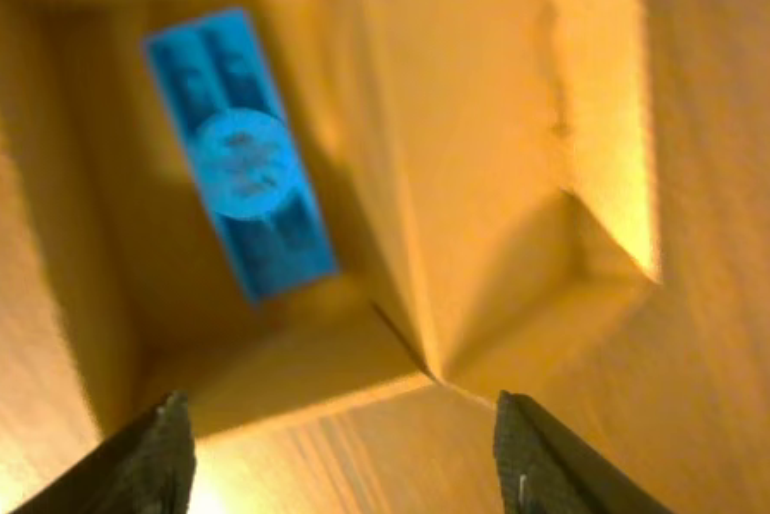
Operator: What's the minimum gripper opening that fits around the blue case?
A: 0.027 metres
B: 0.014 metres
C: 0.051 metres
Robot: C
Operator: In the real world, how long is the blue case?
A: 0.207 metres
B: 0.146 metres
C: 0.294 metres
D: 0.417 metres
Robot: B
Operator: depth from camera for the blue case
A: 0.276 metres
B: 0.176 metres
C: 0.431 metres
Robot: A
